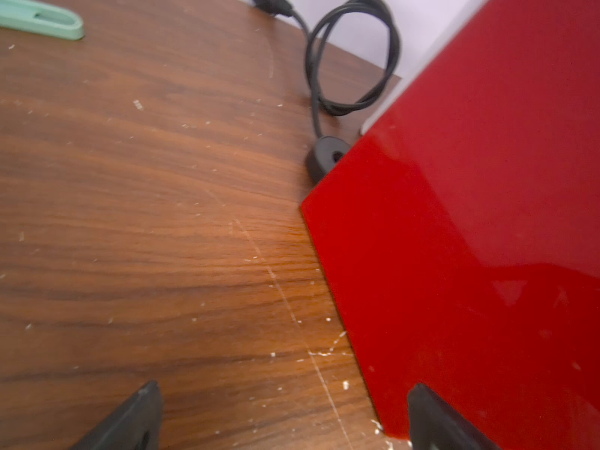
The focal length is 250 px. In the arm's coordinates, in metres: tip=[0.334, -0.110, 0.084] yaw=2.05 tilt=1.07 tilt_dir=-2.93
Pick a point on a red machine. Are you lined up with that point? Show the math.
Red machine: pixel (473, 219)
Going straight down, the gripper lands at: (233, 384)
Gap right in the image ≈ 0.081 m
Gap up in the image ≈ 0.064 m
Image right, in the arm's axes = (cos(yaw), sin(yaw)) = (cos(2.05), sin(2.05)) = (-0.461, 0.887)
Image up, in the arm's axes = (-sin(yaw), cos(yaw)) = (-0.887, -0.461)
Move = gap right * image right + gap up * image up = 0.081 * (-0.461, 0.887) + 0.064 * (-0.887, -0.461) = (-0.094, 0.042) m
New position = tip + move = (0.334, -0.110) + (-0.094, 0.042) = (0.240, -0.068) m
Distance to move = sqrt((-0.094)^2 + 0.042^2) = 0.103 m
Lined up (within 0.02 m)? 0.103 >= 0.02, so no
